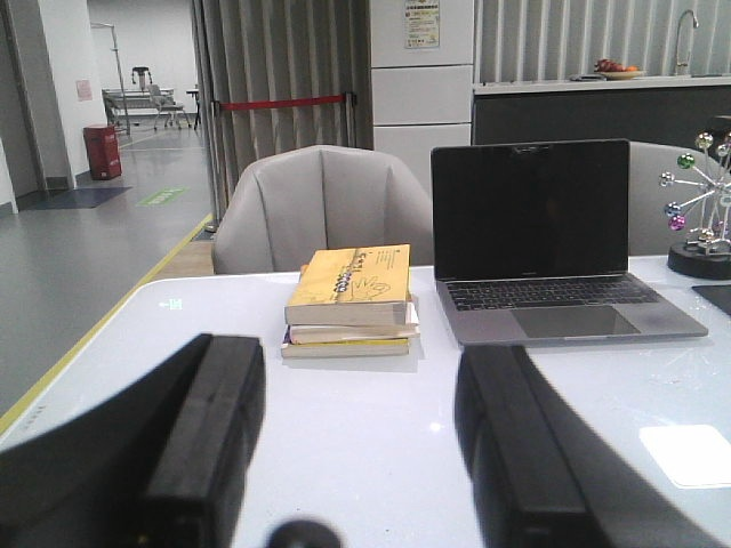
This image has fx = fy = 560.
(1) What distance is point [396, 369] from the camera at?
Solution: 637 mm
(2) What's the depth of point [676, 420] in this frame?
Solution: 532 mm
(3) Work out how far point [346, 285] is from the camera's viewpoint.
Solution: 711 mm
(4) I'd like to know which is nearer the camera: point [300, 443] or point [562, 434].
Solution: point [562, 434]
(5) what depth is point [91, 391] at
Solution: 611 mm
